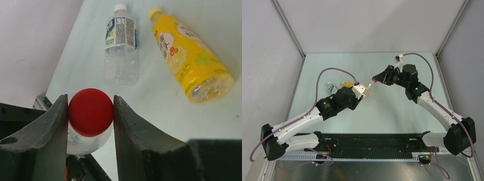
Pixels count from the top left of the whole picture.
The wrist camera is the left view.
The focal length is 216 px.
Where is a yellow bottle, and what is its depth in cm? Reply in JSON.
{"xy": [190, 60], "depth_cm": 32.1}
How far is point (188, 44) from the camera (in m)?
0.337
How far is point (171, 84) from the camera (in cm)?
41.0
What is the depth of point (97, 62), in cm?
60.7
